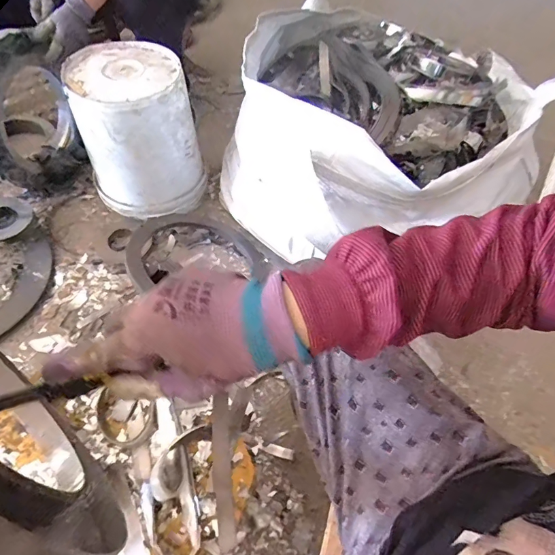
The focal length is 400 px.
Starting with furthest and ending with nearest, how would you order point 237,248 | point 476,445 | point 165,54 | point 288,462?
1. point 237,248
2. point 165,54
3. point 288,462
4. point 476,445

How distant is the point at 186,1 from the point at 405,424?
1.437 m

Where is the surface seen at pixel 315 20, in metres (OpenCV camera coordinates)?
(0.100, -0.681, 1.062)

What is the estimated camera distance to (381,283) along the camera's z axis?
24.9 centimetres

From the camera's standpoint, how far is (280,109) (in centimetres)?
74.2

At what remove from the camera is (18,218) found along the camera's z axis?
1.054 meters

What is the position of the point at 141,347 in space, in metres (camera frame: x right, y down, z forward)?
(-0.080, 0.041, 0.236)

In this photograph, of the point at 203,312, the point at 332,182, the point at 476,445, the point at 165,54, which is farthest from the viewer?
the point at 165,54

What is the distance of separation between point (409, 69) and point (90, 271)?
36.30 inches

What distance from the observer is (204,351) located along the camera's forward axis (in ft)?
0.787

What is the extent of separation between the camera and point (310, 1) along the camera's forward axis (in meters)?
1.156

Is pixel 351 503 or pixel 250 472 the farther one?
pixel 250 472

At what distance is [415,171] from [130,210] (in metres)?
0.749

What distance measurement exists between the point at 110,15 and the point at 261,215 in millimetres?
976

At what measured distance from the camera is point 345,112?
849 mm

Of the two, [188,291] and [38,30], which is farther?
[38,30]

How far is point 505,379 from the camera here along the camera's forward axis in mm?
979

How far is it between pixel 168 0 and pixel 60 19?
48.4 cm

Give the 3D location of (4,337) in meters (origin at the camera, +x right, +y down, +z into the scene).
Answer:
(-0.640, 0.140, 0.941)

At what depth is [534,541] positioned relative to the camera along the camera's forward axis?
8.52 inches

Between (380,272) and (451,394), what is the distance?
0.327m

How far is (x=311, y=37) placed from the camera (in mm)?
1088

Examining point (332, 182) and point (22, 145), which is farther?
point (22, 145)
